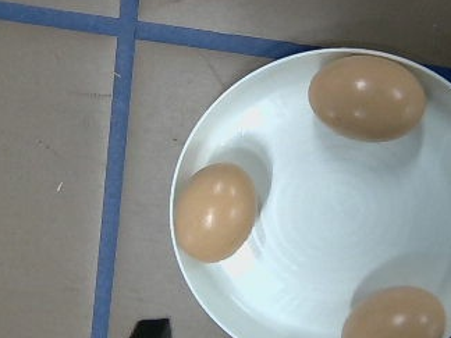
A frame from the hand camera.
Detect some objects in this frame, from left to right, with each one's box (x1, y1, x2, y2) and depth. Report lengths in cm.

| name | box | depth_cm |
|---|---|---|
| brown egg | [174, 163, 258, 263] | 32.2 |
| brown egg | [308, 56, 426, 142] | 31.1 |

